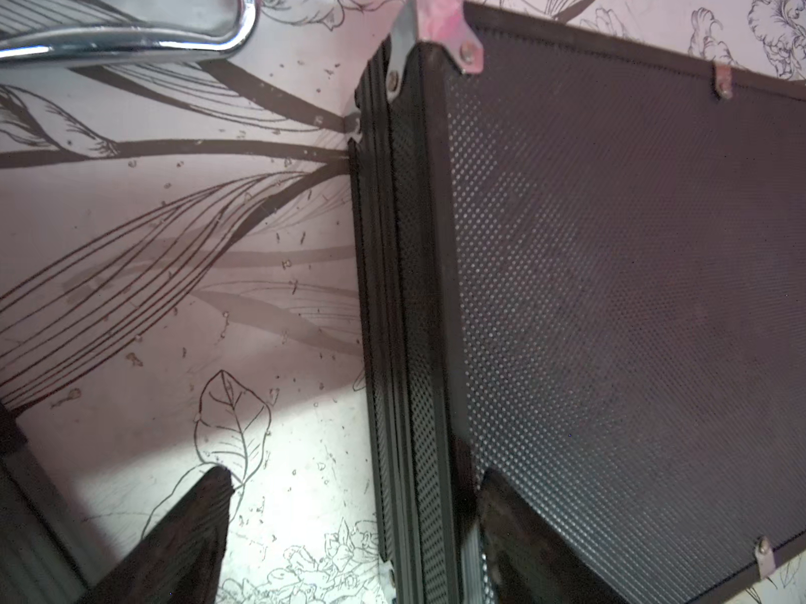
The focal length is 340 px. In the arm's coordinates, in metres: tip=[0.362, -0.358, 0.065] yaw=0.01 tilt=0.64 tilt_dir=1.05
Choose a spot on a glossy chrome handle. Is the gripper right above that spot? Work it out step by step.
Glossy chrome handle: pixel (119, 43)
Spot straight below the gripper: (313, 432)
Gap right in the image ≈ -0.072 m
Gap up in the image ≈ 0.137 m
Image right, in the arm's axes = (cos(yaw), sin(yaw)) = (cos(0.01), sin(0.01)) = (1.000, 0.010)
Image up, in the arm's axes = (-sin(yaw), cos(yaw)) = (-0.010, 1.000)
Move = gap right × image right + gap up × image up = -0.072 × (1.000, 0.010) + 0.137 × (-0.010, 1.000) = (-0.073, 0.136) m
Goal = tip + move = (0.362, -0.358) + (-0.073, 0.136) = (0.289, -0.222) m
Distance to move = √((-0.073)² + 0.136²) = 0.154 m
Lined up (within 0.02 m)? 0.154 ≥ 0.02, so no
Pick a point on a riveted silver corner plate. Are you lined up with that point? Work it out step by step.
Riveted silver corner plate: pixel (428, 26)
Spot straight below the gripper: (313, 432)
Gap right in the image ≈ 0.016 m
Gap up in the image ≈ 0.120 m
Image right, in the arm's axes = (cos(yaw), sin(yaw)) = (cos(0.01), sin(0.01)) = (1.000, 0.010)
Image up, in the arm's axes = (-sin(yaw), cos(yaw)) = (-0.010, 1.000)
Move = gap right × image right + gap up × image up = 0.016 × (1.000, 0.010) + 0.120 × (-0.010, 1.000) = (0.015, 0.120) m
Goal = tip + move = (0.362, -0.358) + (0.015, 0.120) = (0.377, -0.238) m
Distance to move = √(0.015² + 0.120²) = 0.121 m
Lined up (within 0.02 m)? 0.121 ≥ 0.02, so no
